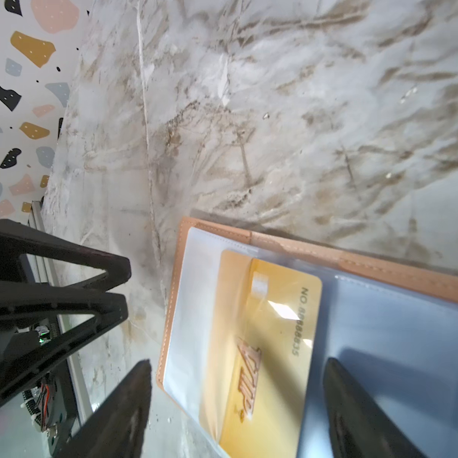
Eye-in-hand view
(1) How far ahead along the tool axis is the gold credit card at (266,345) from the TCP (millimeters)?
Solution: 16 mm.
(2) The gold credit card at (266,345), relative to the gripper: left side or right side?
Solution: Right.
